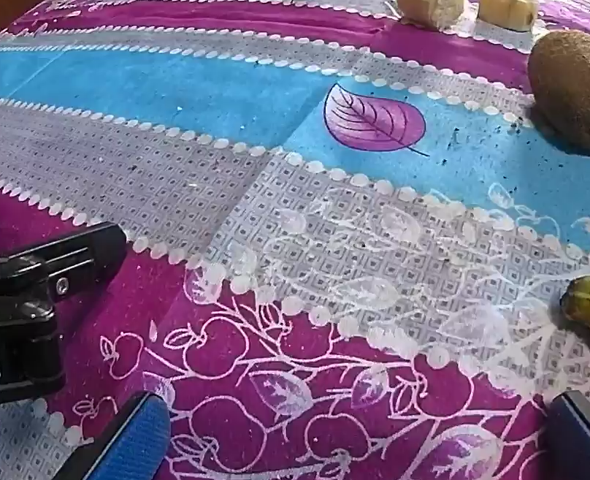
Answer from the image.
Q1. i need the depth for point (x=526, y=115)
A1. 0.165 m.

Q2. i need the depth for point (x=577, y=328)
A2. 0.105 m.

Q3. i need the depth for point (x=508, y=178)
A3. 0.142 m.

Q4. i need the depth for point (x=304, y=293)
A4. 0.123 m.

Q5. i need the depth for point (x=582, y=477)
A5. 0.072 m.

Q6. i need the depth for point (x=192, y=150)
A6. 0.167 m.

